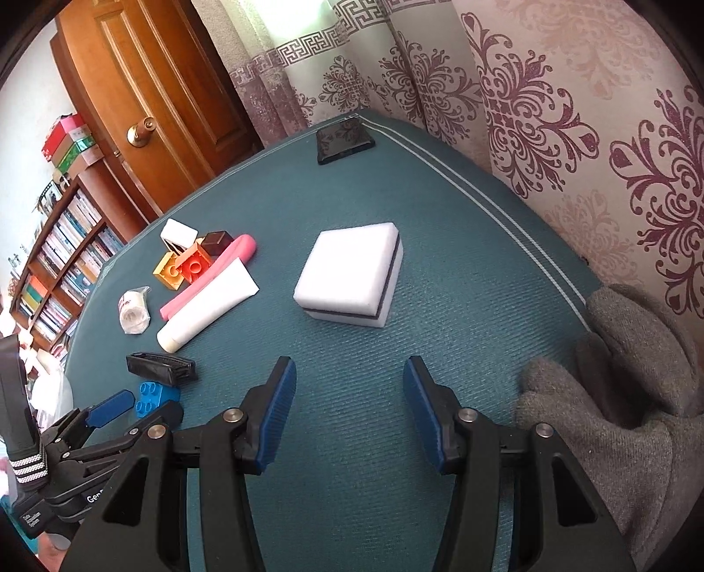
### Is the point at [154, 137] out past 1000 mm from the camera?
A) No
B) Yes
A) No

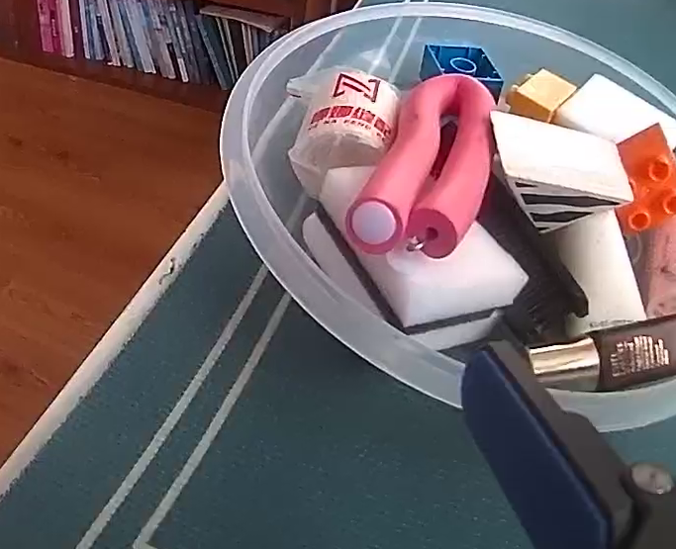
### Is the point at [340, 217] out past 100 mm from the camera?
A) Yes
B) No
A) Yes

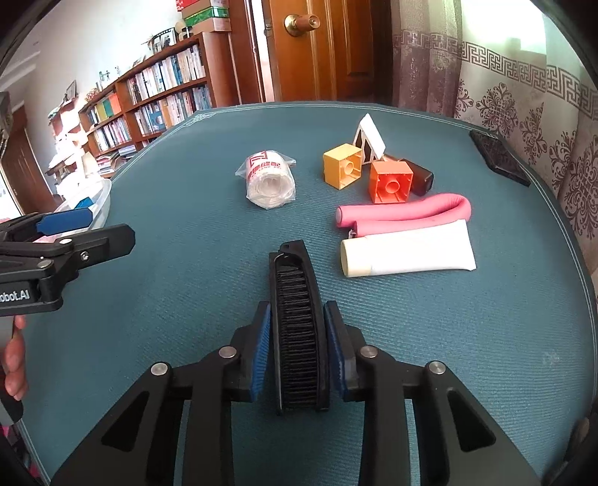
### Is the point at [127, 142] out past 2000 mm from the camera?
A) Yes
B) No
B) No

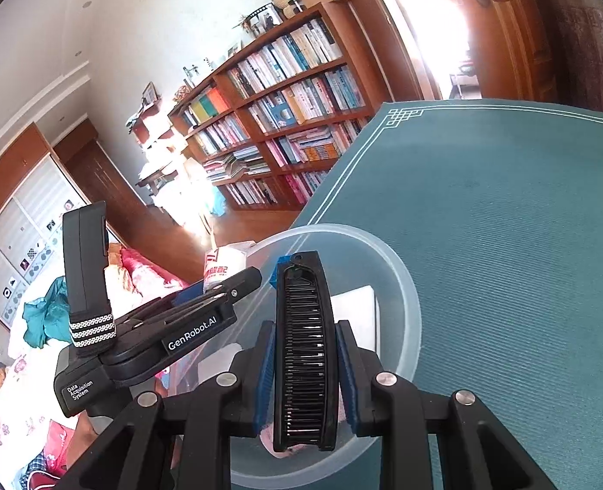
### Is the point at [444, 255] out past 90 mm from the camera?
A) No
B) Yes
B) Yes

